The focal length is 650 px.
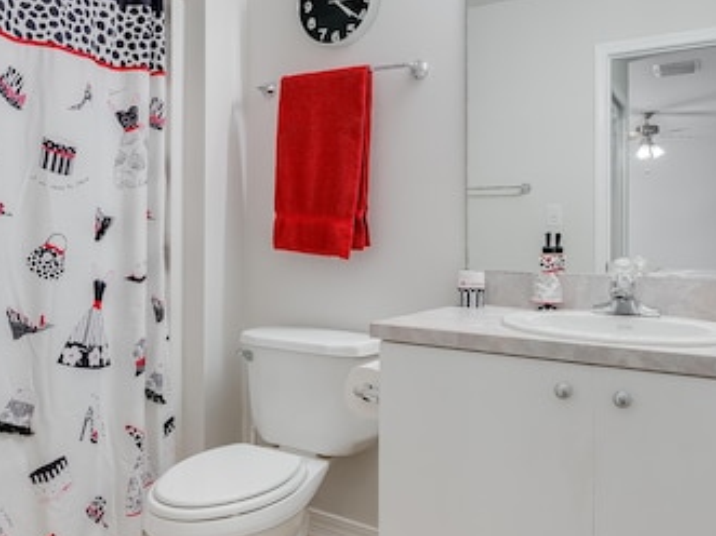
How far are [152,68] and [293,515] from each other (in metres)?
1.47

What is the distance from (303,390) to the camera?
1.96 meters

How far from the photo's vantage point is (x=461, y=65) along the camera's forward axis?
1.96m

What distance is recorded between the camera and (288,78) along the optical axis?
2142 mm

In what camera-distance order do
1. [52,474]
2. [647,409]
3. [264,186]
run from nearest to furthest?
[647,409] < [52,474] < [264,186]

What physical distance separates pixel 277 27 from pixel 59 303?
1212 mm

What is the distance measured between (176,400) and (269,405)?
0.42 meters

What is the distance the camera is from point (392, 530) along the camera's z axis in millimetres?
1512

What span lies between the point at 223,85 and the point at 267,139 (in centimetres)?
24

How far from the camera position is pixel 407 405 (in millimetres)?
1481

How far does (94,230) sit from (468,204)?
1136 millimetres

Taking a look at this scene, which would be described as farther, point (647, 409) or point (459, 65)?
point (459, 65)

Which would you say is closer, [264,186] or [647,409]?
[647,409]

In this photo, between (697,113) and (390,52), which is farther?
(390,52)

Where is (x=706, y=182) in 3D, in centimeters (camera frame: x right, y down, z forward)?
(86, -21, 165)

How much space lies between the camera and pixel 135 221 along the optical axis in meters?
2.05

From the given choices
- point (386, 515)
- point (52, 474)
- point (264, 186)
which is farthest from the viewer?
point (264, 186)

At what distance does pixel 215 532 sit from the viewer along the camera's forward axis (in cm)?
152

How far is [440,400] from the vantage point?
4.72 feet

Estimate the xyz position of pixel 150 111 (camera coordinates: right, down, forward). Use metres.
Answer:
(-0.70, -0.52, 2.12)

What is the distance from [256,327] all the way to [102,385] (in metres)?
0.58

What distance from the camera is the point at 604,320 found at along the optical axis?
1.59 metres

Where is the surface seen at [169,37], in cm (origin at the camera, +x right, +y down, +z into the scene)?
(-65, -80, 219)
